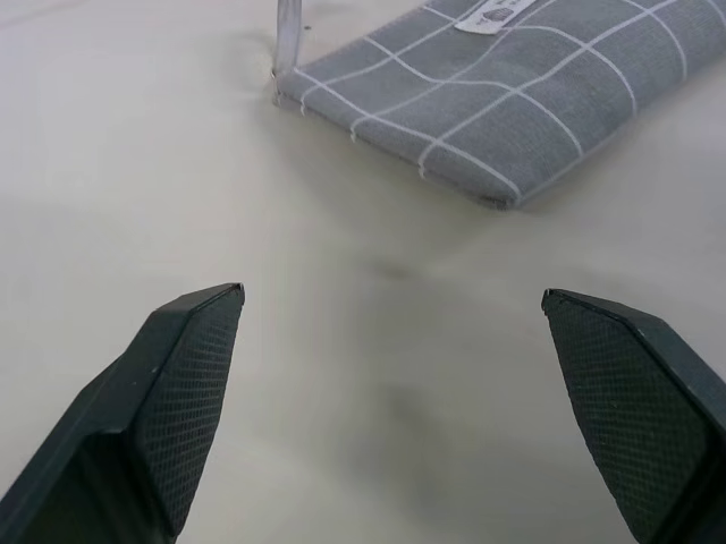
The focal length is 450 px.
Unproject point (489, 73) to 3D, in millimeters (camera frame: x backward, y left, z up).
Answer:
(-172, -49, 78)

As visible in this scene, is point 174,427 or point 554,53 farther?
point 554,53

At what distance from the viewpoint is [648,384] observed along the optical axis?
6.5cm

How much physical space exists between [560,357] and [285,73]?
0.17 metres

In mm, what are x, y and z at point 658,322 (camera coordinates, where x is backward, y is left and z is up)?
(-72, -49, -8)

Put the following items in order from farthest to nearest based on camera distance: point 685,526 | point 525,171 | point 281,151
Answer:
point 281,151 → point 525,171 → point 685,526

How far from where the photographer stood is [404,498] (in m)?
0.11

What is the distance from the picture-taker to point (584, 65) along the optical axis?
15.9 cm

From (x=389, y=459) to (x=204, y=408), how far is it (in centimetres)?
5.5

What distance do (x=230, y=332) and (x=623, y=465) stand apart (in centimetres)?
7.5

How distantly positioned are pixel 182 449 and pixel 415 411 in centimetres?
6.7

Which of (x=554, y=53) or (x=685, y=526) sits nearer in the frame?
(x=685, y=526)

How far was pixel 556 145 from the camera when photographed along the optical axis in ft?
0.48

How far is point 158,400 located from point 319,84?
0.16 m

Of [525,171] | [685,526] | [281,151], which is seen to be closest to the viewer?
[685,526]

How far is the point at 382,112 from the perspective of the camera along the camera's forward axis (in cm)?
16.9

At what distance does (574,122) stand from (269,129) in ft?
0.41

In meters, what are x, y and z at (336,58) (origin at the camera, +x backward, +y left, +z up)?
(-0.201, 0.012, 0.098)

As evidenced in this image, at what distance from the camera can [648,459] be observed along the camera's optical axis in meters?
0.07

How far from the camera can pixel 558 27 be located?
17.3cm

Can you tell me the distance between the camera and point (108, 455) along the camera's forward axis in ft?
0.18

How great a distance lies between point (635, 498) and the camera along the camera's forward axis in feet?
0.22
